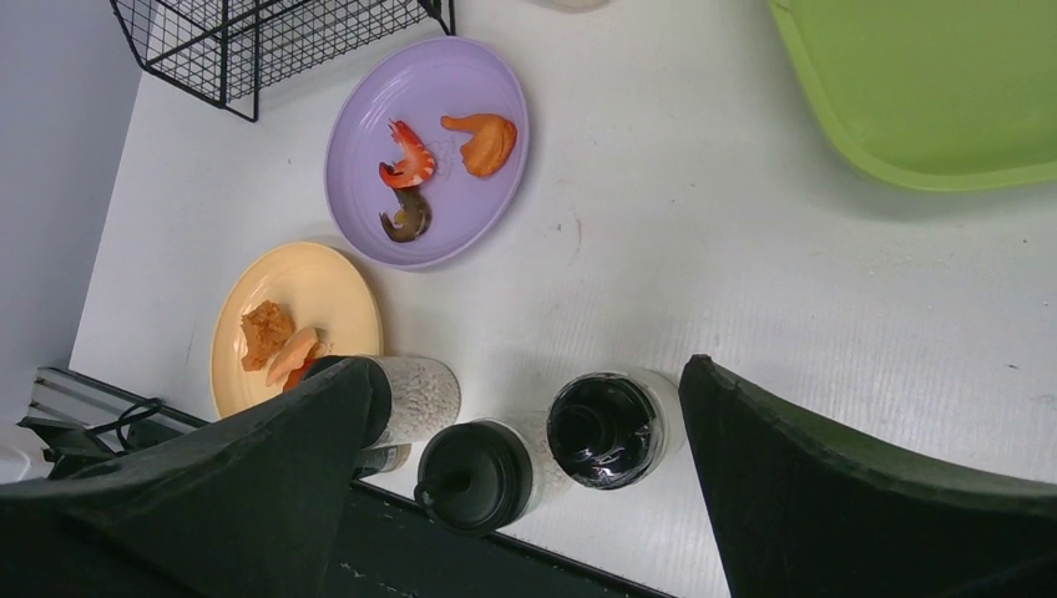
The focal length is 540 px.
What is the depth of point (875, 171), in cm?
26.2
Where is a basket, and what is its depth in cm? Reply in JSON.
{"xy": [222, 46], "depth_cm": 54.8}
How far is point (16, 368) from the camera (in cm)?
65.1
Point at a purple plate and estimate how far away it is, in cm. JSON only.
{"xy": [445, 75], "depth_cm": 45.9}
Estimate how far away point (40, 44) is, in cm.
60.3
